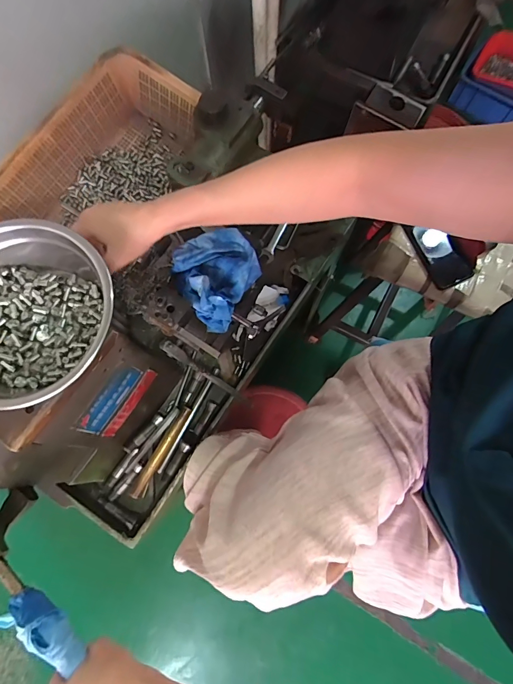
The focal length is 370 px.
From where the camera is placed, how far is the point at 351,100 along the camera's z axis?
0.801 m

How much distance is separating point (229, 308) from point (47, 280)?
0.196m

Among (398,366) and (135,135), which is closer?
(398,366)

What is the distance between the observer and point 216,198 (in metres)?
0.353

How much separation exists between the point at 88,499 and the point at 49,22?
1.369 metres

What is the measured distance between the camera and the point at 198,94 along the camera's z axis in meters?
0.639

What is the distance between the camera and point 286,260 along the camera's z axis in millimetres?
664

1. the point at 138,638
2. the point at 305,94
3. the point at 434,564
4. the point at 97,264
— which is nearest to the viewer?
the point at 97,264

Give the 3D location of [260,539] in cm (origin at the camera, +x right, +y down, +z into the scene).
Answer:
(0.4, 20.3, 37.7)

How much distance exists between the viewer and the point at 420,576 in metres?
0.419

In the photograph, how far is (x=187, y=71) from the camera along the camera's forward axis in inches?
48.51

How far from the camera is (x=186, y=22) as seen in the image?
108.6cm

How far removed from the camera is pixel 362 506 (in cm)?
40.0

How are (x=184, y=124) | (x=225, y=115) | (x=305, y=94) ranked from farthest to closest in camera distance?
(x=305, y=94) > (x=184, y=124) > (x=225, y=115)

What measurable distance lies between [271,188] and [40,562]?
150.5cm

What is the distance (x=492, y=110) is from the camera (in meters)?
1.302

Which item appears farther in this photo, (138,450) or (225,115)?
(138,450)

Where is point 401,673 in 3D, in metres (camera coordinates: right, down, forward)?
(0.468, 1.070, 1.184)

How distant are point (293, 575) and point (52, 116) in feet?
2.501

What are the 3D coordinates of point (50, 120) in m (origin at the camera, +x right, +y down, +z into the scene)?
(-0.345, -0.371, 0.613)

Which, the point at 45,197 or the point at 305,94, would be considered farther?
the point at 305,94

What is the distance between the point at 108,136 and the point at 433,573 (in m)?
0.866

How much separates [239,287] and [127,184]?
39.2 centimetres
